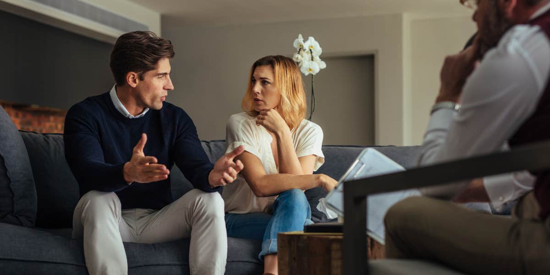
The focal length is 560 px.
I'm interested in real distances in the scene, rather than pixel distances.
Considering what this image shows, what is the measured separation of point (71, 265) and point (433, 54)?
626 centimetres

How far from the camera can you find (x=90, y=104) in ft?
7.28

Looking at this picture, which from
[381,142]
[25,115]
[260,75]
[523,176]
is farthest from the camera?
[381,142]

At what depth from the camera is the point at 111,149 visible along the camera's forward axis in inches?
86.2

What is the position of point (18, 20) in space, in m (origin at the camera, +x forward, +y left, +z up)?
(5.64, 2.57, 1.17)

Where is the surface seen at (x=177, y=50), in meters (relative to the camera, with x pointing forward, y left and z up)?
(8.01, 1.39, 1.23)

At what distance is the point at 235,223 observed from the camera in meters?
2.34

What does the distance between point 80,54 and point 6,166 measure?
4545mm

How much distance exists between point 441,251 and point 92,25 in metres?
5.80

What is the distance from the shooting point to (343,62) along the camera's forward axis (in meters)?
7.49

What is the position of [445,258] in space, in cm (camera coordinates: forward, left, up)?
(103, -31, -22)

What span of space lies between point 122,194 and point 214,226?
0.44m

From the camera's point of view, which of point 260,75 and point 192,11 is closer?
point 260,75

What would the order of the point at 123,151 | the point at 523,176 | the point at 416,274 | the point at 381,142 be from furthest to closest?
1. the point at 381,142
2. the point at 123,151
3. the point at 523,176
4. the point at 416,274

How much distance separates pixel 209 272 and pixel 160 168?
48 cm

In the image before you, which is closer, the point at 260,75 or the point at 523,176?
the point at 523,176

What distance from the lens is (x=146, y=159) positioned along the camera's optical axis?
1742mm

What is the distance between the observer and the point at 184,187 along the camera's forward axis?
2.71 metres

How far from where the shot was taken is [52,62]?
603cm

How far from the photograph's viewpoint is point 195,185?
7.04 feet

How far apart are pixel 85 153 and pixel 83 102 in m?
0.26

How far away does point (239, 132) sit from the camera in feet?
8.38

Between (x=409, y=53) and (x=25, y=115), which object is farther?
(x=409, y=53)
